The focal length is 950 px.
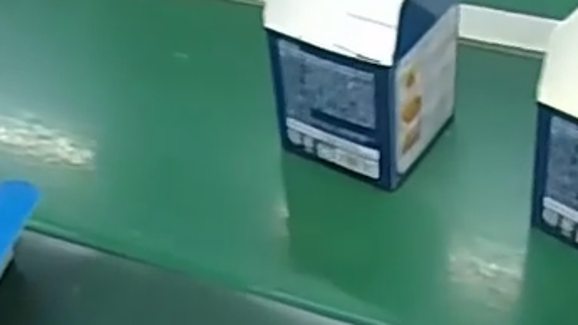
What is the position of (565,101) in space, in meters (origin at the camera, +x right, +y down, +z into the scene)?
(0.134, -0.030, 0.452)

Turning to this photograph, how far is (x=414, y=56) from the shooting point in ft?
1.680

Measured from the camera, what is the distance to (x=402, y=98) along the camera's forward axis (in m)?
0.518

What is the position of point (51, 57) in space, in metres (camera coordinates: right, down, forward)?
(-0.203, -0.091, 0.833)

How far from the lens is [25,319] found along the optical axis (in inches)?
20.24

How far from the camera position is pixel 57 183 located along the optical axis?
0.835 meters

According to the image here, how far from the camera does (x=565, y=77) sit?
45.0 centimetres

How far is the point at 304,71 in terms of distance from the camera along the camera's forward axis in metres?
0.528

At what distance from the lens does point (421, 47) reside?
51.4 cm

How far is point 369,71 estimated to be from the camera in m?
0.506

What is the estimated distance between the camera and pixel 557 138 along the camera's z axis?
1.542 ft

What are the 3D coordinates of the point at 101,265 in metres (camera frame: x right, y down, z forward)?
(-0.102, 0.056, 0.538)

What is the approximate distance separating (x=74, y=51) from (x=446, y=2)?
413 mm

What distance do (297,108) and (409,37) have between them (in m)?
0.086
